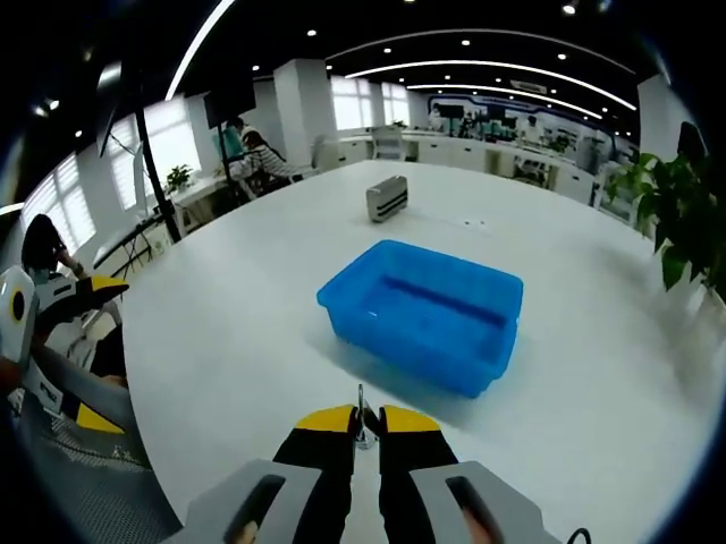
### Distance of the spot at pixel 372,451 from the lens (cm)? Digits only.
14.7

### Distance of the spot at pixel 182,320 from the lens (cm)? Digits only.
27.4

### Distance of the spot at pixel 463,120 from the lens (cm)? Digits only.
409.8

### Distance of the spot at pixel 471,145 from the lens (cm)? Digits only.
197.6

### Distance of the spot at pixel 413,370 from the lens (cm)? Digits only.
19.2

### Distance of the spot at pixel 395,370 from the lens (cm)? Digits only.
20.2

